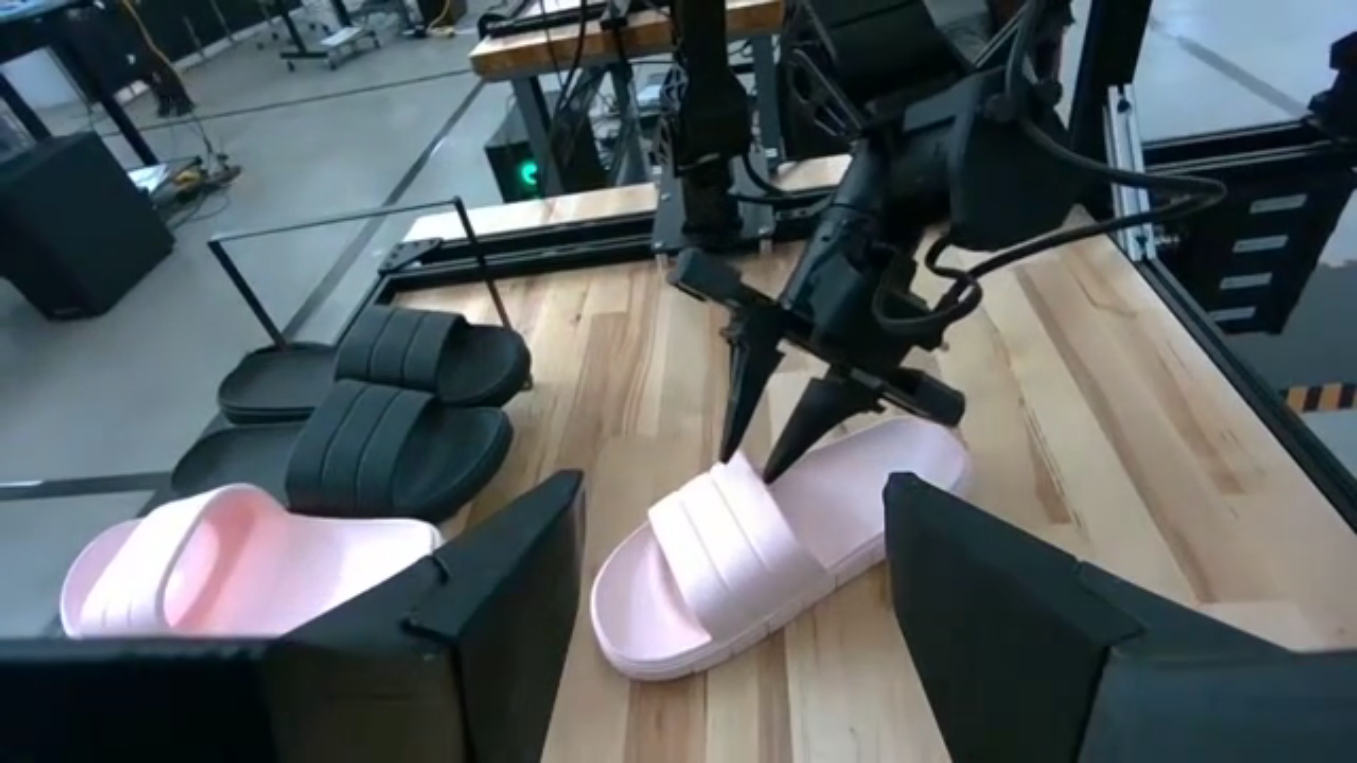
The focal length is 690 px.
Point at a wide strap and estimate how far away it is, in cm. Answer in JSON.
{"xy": [736, 558], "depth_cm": 37.9}
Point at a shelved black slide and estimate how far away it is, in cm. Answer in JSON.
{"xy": [420, 350], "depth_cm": 50.2}
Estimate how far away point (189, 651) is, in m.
0.034
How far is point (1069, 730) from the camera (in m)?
0.063
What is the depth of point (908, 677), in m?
0.373
